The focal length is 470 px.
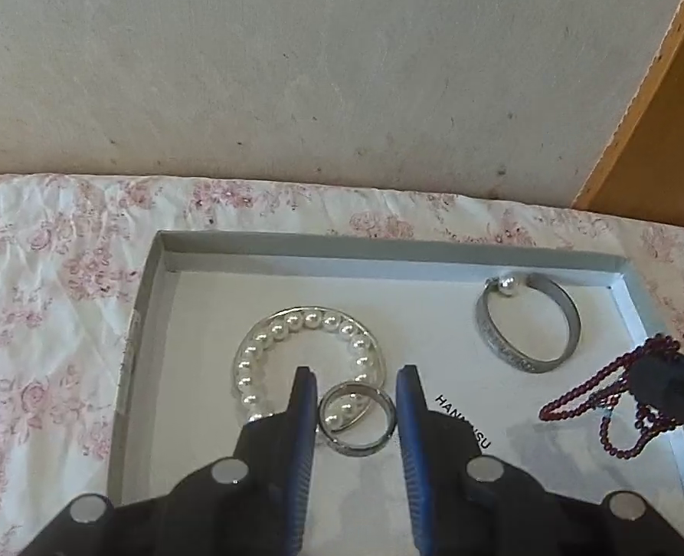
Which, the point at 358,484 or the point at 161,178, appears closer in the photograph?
the point at 358,484

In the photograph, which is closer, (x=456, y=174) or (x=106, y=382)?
(x=106, y=382)

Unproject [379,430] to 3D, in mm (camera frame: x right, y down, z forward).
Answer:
(17, 71, 211)

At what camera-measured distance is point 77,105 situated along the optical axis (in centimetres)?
26.4

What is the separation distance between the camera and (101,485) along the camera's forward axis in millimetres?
173

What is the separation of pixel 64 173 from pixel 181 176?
3.99 inches

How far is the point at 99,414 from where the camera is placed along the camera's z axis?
0.193m

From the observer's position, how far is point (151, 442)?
7.44 inches

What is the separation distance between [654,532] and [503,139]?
1.012 feet

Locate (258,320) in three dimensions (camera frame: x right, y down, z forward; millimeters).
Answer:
(-43, 22, 238)

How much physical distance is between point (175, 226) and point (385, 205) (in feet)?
0.448

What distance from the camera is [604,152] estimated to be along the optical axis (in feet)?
1.078

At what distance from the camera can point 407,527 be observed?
0.602 feet

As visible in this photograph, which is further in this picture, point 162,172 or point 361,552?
point 162,172

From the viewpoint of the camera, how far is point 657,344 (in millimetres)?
154

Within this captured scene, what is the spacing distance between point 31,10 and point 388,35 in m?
0.223

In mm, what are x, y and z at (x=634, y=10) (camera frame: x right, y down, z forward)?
(193, -176, 230)

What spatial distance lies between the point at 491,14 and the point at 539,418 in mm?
231

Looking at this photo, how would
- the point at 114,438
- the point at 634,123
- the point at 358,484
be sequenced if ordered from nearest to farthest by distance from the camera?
the point at 114,438 → the point at 358,484 → the point at 634,123

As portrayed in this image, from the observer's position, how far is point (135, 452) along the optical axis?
0.586ft

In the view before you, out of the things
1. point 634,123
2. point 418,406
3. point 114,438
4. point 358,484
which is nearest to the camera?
point 418,406

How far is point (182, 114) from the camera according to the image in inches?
11.16

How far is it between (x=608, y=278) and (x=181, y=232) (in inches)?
10.70
